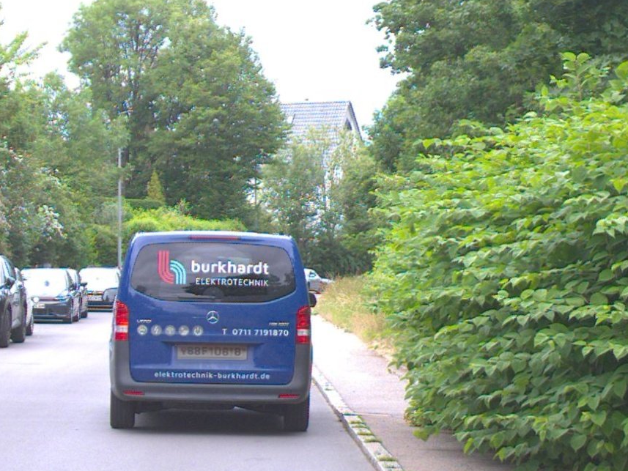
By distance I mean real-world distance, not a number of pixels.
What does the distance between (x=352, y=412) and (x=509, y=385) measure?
10448 mm

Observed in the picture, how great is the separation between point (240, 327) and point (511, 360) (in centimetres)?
617

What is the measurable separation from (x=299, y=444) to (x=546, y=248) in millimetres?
5730

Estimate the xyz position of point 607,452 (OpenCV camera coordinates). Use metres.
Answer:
(1.71, 1.25, 14.60)

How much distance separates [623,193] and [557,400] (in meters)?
1.65

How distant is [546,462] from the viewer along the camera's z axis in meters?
16.6

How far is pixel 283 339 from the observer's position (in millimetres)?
22208

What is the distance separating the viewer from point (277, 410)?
2269cm

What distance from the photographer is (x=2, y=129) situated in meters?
69.7

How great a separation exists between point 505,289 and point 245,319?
21.4 ft

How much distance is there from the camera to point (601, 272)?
1493 centimetres

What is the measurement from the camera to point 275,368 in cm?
2221

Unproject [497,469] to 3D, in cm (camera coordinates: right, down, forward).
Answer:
(137, 174, 1871)

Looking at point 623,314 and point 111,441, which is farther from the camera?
point 111,441

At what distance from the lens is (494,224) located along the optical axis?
17370 mm

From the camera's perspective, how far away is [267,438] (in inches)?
893

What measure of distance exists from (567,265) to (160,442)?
303 inches

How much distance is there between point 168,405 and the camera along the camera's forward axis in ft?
73.3

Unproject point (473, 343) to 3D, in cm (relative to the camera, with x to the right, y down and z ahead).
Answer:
(112, 75, 1762)
